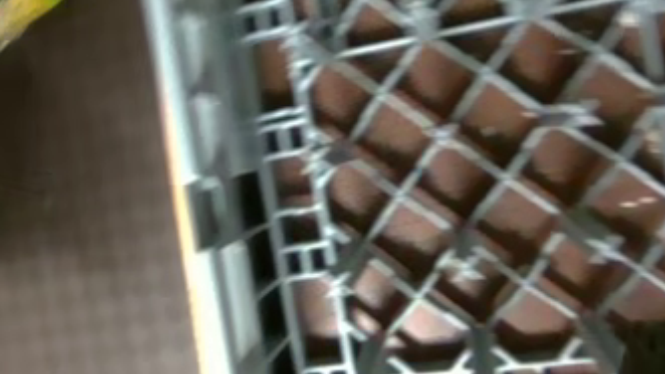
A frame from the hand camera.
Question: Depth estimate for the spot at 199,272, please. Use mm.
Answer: 280 mm

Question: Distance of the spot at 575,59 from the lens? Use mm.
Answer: 334 mm

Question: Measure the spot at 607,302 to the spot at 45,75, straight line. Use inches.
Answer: 13 in

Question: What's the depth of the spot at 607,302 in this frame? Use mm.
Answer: 337 mm

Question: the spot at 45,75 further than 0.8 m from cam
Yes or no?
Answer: no

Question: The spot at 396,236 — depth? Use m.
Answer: 0.36 m

